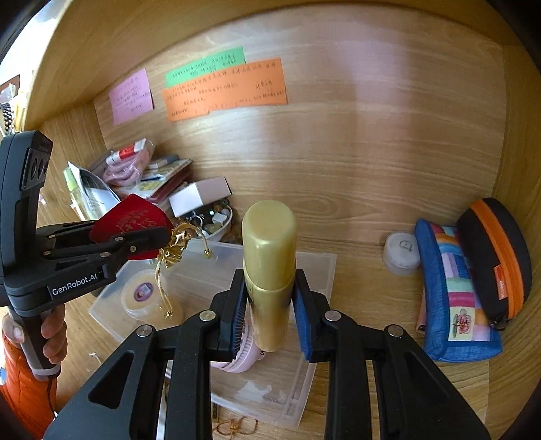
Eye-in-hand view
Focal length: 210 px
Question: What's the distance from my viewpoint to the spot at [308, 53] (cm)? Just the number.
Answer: 17.9

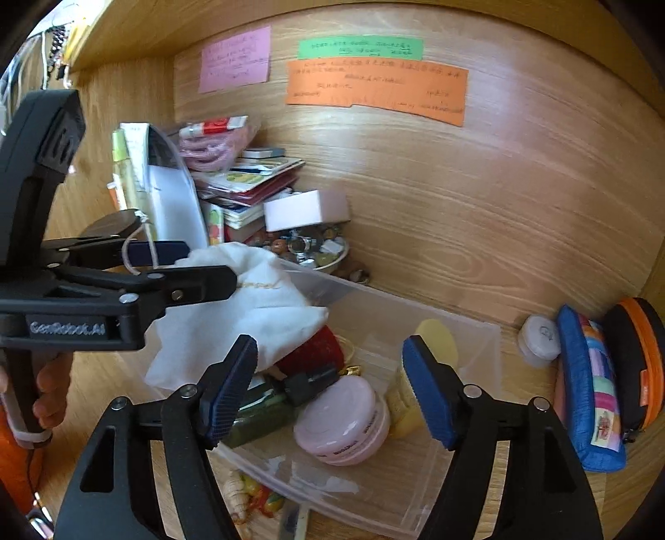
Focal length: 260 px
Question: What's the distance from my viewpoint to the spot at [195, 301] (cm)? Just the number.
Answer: 11.7

